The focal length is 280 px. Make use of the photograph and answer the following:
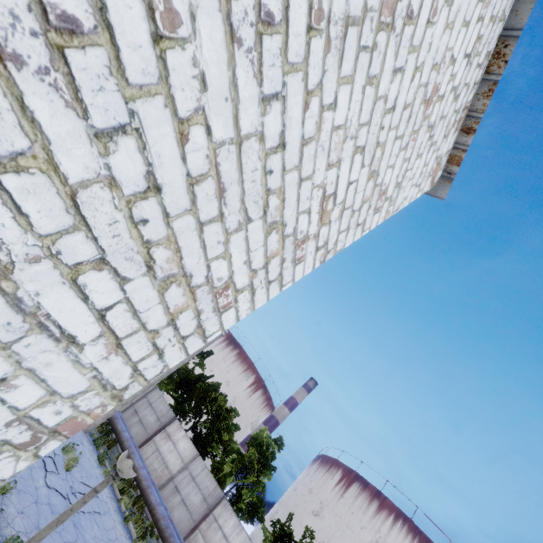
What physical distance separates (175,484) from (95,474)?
5.80 m

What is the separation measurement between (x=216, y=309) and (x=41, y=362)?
62.9 inches

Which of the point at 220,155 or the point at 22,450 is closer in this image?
the point at 220,155

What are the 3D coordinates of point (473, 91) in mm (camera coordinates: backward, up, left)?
(-5106, 3332, -3727)

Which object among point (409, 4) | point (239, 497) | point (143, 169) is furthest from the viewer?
point (239, 497)

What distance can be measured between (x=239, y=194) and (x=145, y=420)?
21313mm

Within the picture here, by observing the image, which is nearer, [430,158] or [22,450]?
[22,450]

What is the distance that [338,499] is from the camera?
67397mm

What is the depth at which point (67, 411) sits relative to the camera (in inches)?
98.7

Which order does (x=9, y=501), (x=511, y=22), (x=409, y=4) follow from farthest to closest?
(x=9, y=501) → (x=511, y=22) → (x=409, y=4)

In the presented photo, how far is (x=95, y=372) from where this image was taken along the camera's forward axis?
2.50 metres

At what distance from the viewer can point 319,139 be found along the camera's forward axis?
116 inches

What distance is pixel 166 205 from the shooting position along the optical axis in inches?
84.4

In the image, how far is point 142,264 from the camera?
2259 millimetres

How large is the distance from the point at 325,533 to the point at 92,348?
8496 centimetres

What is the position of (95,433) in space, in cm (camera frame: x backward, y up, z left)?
(-1465, -857, 931)

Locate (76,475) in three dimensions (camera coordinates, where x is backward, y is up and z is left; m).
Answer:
(-10.66, -7.84, 7.52)

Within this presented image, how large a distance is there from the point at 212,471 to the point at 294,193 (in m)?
21.0

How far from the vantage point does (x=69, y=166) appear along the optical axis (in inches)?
63.5

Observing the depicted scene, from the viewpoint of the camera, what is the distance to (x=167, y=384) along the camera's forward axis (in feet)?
76.1

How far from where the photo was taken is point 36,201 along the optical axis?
159 cm

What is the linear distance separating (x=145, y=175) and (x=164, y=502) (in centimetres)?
1841
